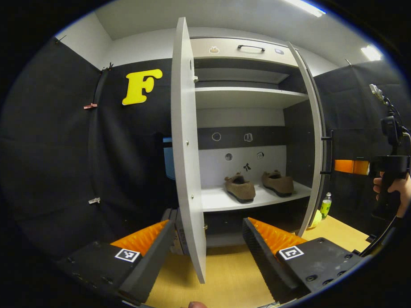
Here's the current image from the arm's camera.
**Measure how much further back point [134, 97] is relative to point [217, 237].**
roughly 35.3 centimeters

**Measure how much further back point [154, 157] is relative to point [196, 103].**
roughly 29.5 centimeters

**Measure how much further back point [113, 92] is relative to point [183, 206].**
roughly 61.6 centimeters

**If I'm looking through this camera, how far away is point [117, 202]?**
roughly 83.1 centimeters

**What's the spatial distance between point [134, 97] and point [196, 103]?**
roughly 56.2 centimeters

